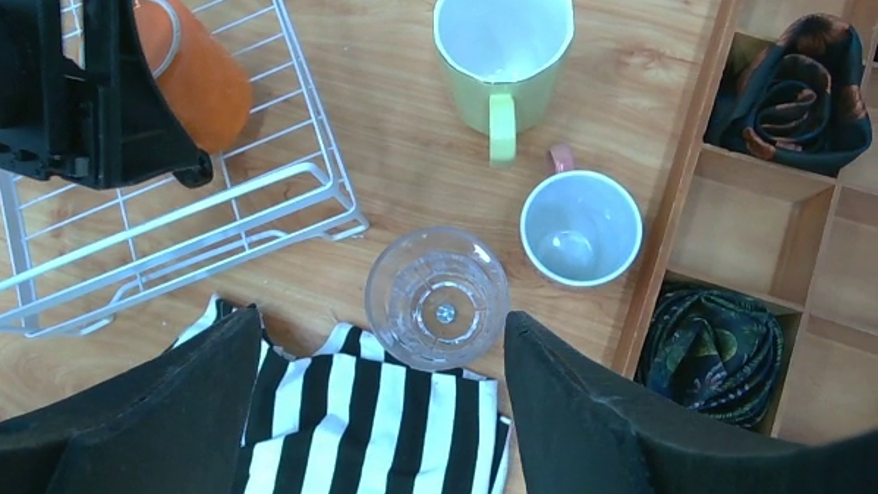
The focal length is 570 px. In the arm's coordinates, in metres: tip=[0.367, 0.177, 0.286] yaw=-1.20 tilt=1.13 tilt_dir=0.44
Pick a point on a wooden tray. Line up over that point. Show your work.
Wooden tray: at (761, 255)
Going straight down, the gripper lands at: (452, 372)
Offset right in the picture: about 0.215 m
Offset up in the picture: about 0.075 m
Picture right, in the arm's axes = (cos(yaw), sin(yaw)) = (cos(-1.20), sin(-1.20)) = (0.362, -0.932)
Picture up, in the arm's axes = (-sin(yaw), cos(yaw)) = (0.932, 0.362)
Move = offset right * picture right + offset up * picture up = 0.215 * (0.362, -0.932) + 0.075 * (0.932, 0.362) = (0.148, -0.173) m
Target = tip + move = (0.367, 0.177) + (0.148, -0.173) = (0.515, 0.004) m
Distance to move = sqrt(0.148^2 + (-0.173)^2) = 0.228 m
Lined up before moving (within 0.02 m)? 0.228 >= 0.02, so no
